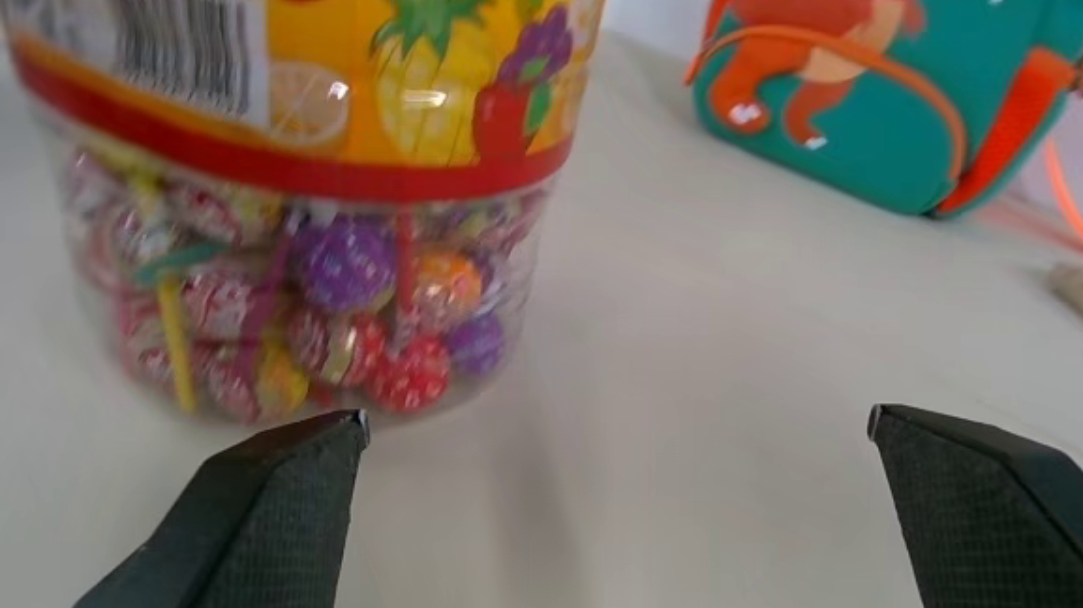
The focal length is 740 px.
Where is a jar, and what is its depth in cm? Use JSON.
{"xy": [308, 169], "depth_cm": 15.6}
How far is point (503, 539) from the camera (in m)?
0.199
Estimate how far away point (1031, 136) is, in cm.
46.1
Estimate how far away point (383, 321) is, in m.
0.195
